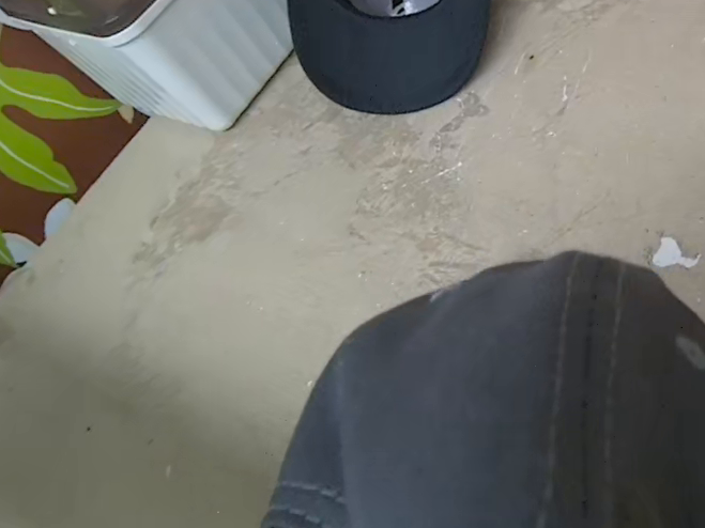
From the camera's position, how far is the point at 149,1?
0.642 m

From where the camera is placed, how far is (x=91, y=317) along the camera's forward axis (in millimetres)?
694

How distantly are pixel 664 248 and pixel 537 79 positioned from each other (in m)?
0.194

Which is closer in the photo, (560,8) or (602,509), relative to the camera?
(602,509)

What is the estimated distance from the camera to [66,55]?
29.90 inches

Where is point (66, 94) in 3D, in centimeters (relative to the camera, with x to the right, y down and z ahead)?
(-26.1, -16.1, 81.2)

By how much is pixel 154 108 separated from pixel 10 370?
23.0 centimetres

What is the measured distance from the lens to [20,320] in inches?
28.97

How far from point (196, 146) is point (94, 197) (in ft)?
0.340

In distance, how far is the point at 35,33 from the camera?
755 millimetres

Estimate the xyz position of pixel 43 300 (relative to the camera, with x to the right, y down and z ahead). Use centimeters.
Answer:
(-24.0, 2.0, 73.6)

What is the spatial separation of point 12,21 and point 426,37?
389 millimetres

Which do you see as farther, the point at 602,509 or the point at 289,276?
the point at 289,276

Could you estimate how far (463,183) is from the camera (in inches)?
21.94

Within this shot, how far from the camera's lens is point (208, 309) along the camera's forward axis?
24.88 inches

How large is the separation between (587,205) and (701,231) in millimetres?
84

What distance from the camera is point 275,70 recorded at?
2.412ft

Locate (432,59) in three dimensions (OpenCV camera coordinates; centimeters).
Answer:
(6.5, -15.8, 59.8)

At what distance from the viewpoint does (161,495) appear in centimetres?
56.7

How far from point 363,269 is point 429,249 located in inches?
2.09
